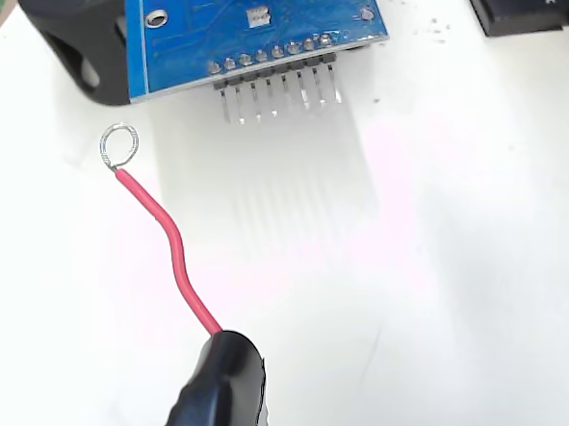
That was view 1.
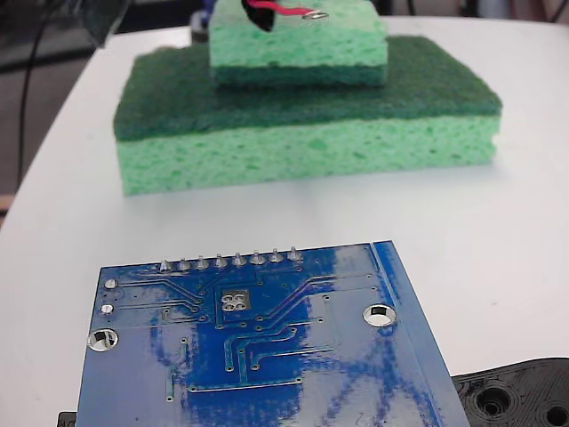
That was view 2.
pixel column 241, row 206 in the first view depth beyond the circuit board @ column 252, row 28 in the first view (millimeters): 62
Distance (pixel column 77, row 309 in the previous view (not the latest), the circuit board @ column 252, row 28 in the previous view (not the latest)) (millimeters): 139
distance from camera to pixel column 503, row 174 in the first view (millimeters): 259
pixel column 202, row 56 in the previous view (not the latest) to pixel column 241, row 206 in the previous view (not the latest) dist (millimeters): 80
